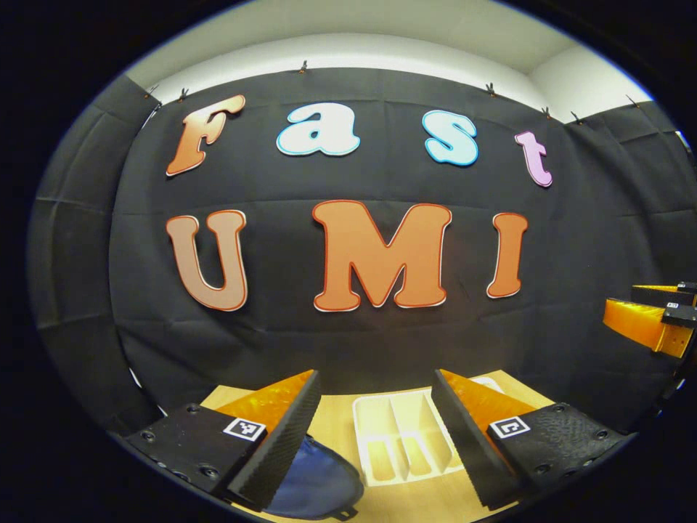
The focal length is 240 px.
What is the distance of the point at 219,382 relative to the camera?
693 mm

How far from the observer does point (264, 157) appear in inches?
23.26

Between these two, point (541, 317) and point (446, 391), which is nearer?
point (446, 391)

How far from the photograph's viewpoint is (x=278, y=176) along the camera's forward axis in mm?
594

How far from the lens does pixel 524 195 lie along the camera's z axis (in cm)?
63.0

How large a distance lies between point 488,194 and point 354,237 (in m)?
0.465

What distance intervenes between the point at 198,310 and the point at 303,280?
1.261ft

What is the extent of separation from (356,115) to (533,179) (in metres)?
0.690

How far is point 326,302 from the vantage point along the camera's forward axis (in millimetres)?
619

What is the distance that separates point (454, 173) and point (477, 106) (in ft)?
1.300

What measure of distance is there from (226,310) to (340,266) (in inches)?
14.93

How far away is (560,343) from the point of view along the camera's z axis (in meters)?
0.672

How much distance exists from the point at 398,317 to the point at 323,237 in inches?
13.12

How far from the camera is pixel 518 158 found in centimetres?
61.7

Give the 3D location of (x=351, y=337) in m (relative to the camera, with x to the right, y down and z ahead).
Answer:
(0.004, 0.252, 0.648)

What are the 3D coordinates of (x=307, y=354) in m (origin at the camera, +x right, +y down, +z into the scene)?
(-0.132, 0.321, 0.655)

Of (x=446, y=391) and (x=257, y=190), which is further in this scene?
(x=257, y=190)

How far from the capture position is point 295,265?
0.615 m

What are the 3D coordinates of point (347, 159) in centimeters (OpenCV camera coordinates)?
(-0.9, -32.9, 60.2)

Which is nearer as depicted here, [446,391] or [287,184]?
[446,391]

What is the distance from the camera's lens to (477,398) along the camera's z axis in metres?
0.091
